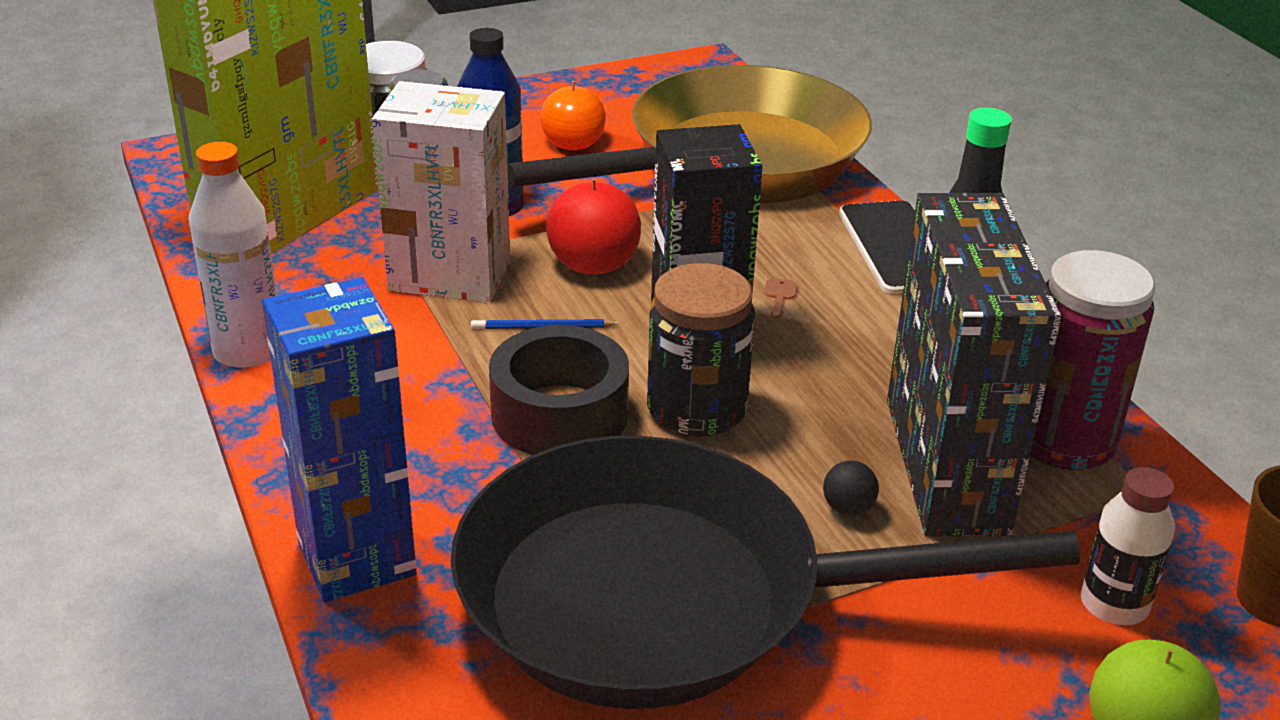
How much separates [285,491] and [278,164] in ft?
1.18

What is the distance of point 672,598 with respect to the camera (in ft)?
3.31

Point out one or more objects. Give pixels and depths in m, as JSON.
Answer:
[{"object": "box", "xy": [443, 190], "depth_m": 1.241}]

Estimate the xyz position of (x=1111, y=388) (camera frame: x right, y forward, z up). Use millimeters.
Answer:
(340, 1083, -21)

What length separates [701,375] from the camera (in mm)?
1115

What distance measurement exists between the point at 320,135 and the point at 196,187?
12.2 centimetres

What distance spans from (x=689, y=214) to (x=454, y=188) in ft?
0.68

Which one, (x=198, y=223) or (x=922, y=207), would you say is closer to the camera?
(x=922, y=207)

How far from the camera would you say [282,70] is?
1292mm

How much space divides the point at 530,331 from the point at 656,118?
17.38 inches

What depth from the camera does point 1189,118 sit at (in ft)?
11.81

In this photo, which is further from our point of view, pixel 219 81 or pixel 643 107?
pixel 643 107

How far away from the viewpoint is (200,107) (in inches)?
49.24

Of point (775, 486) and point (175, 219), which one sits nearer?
point (775, 486)

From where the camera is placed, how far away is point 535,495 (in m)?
1.06

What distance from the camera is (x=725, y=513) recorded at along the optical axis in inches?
41.97

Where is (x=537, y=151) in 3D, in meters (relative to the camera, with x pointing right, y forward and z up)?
(-0.104, 1.531, 0.212)

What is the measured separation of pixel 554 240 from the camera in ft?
4.30
